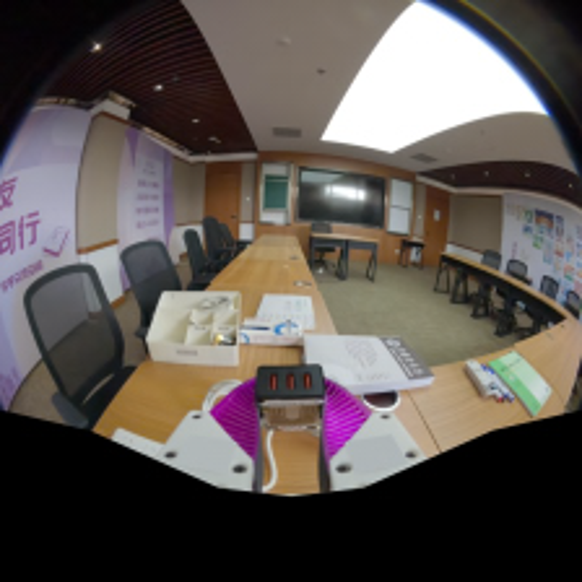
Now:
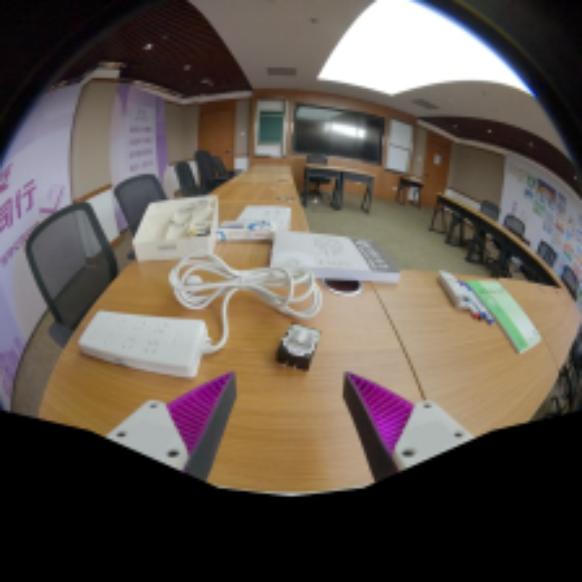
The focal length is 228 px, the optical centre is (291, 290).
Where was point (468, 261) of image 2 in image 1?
[474, 316]
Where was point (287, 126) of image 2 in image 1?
[292, 191]
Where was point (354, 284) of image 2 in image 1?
[392, 395]
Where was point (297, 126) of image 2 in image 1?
[301, 191]
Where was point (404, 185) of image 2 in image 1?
[406, 247]
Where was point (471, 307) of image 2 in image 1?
[496, 393]
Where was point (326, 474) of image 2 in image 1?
out of view
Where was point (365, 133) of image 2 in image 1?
[365, 195]
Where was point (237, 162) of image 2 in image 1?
[243, 228]
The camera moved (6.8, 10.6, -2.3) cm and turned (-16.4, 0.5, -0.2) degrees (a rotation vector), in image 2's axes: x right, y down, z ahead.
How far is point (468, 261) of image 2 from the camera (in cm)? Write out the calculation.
Match in image 1: (474, 316)
Lens distortion: too large to triangulate
Estimated depth ≈ 257.1 cm
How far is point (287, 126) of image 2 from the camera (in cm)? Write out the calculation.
Match in image 1: (292, 191)
Lens distortion: too large to triangulate
Estimated depth ≈ 421.6 cm
